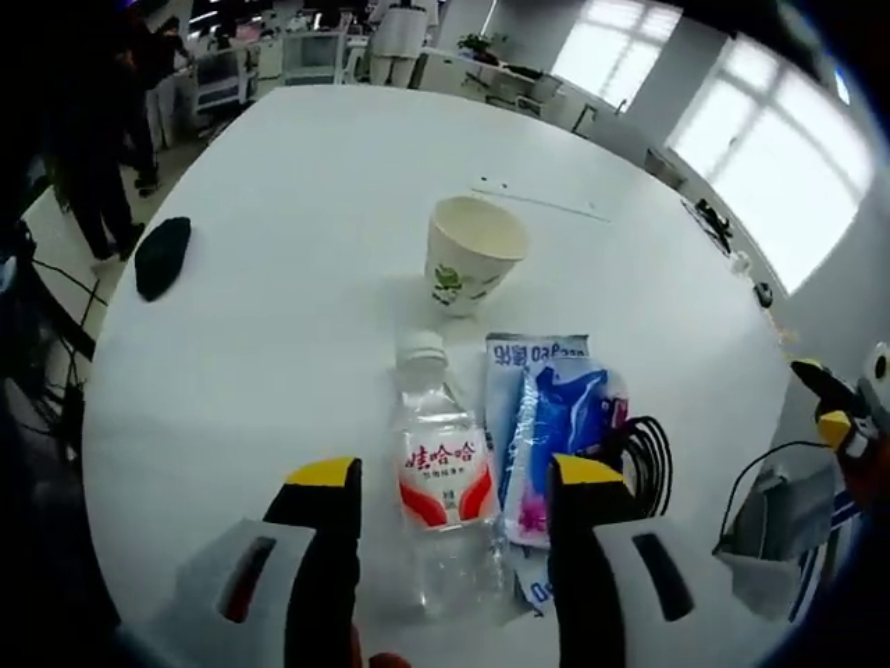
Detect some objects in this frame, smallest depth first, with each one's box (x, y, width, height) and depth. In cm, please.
clear plastic bottle: [395, 331, 107, 287], 12.7 cm
white paper cup: [426, 196, 102, 121], 19.5 cm
blue plastic packet: [499, 358, 111, 189], 20.1 cm
coiled black cable: [594, 416, 79, 100], 21.9 cm
blue plastic packet: [484, 333, 104, 150], 22.1 cm

